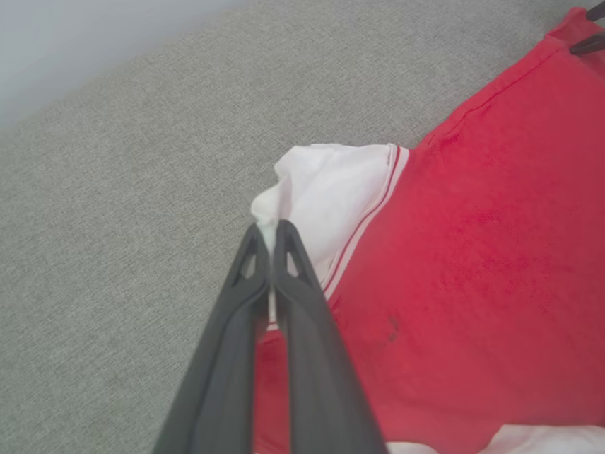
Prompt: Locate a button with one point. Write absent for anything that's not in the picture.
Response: absent

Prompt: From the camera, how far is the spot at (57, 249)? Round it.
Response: 23 centimetres

